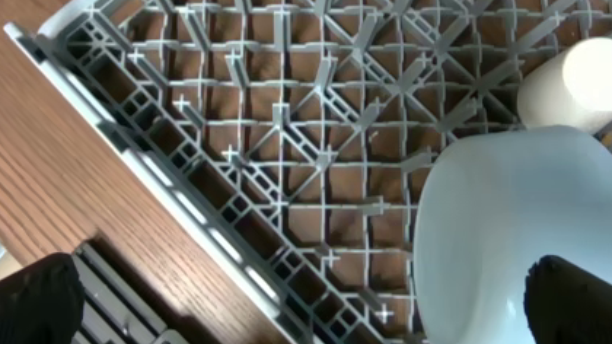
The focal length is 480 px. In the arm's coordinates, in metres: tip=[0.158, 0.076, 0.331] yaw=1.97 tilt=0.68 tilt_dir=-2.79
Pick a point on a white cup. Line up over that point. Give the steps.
White cup: at (585, 85)
Going straight down, the gripper lands at: (283, 238)
Offset right in the picture: about 0.216 m
Offset up in the picture: about 0.113 m
Picture right, in the arm's axes = (cos(yaw), sin(yaw)) = (cos(1.97), sin(1.97)) = (-0.389, 0.921)
Picture up, in the arm's axes = (-sin(yaw), cos(yaw)) = (-0.921, -0.389)
Move = offset right * picture right + offset up * picture up = 0.216 * (-0.389, 0.921) + 0.113 * (-0.921, -0.389) = (-0.188, 0.155) m
New position = tip + move = (0.158, 0.076) + (-0.188, 0.155) = (-0.030, 0.231) m
Distance to move = sqrt((-0.188)^2 + 0.155^2) = 0.244 m
Lined up to begin with (within 0.02 m)? 0.244 >= 0.02, so no
